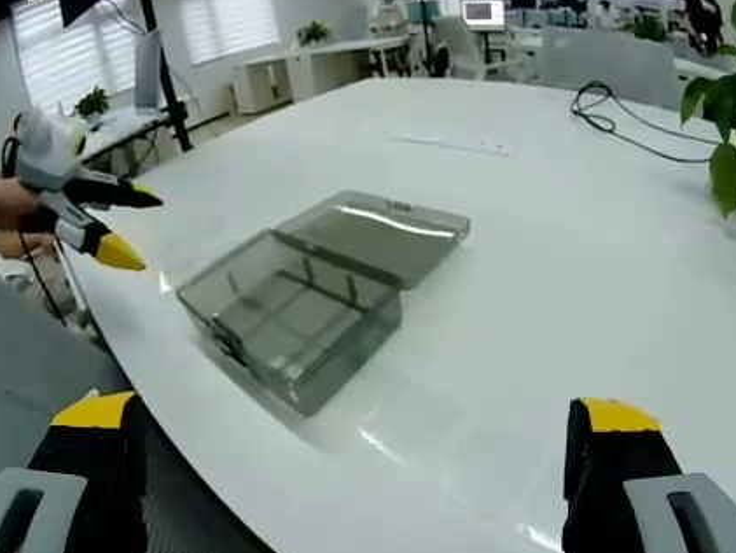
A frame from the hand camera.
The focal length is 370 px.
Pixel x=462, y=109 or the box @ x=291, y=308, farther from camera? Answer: pixel x=462, y=109
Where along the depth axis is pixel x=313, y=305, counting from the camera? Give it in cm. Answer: 32.6 centimetres
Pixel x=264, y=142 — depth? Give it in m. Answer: 0.758 metres
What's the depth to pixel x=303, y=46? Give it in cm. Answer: 370.7 centimetres
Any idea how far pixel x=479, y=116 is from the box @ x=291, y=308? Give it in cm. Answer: 62.4 centimetres
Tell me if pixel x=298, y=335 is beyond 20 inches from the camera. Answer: no
